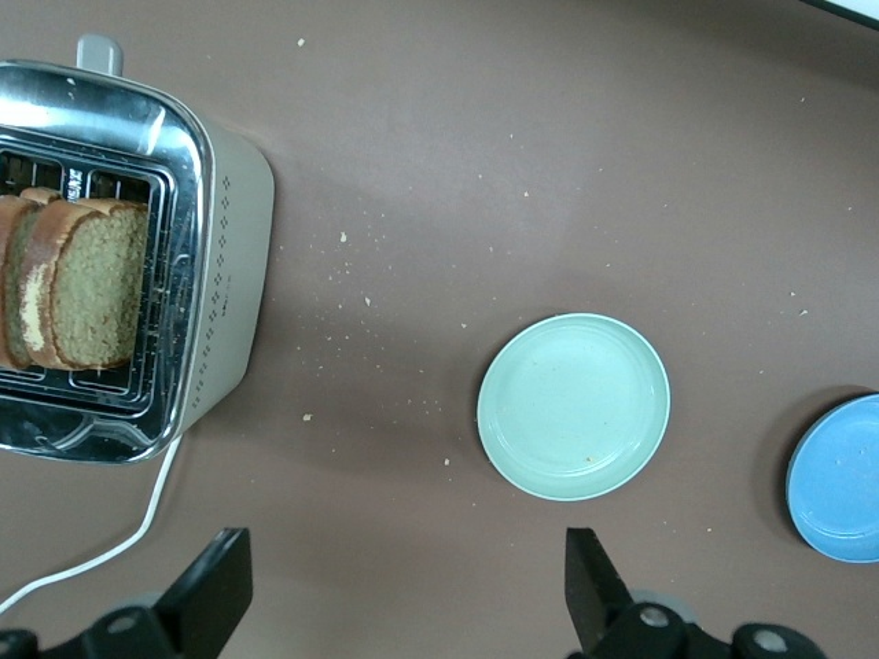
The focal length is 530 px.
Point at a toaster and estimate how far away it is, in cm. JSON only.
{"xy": [87, 131], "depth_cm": 31.3}
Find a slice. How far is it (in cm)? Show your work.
Location: (84, 260)
Edge pixels: (72, 370), (89, 199)
Size in pixels = sqrt((89 - 72)^2 + (370 - 199)^2) = 172 px
Physical size: about 10.2 cm
Distance = focal length * physical size / size in pixels = 530 * 10.2 / 172 = 31.4 cm
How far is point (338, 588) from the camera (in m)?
0.58
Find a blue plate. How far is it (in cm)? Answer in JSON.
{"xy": [834, 466], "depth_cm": 58.3}
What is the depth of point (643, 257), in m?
0.54
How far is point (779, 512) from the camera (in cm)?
60.0
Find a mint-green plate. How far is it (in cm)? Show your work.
Location: (574, 394)
Edge pixels: (504, 476), (643, 337)
Size in pixels = sqrt((643 - 504)^2 + (476 - 337)^2) = 197 px
Physical size: about 20.1 cm
Distance = focal length * physical size / size in pixels = 530 * 20.1 / 197 = 54.1 cm
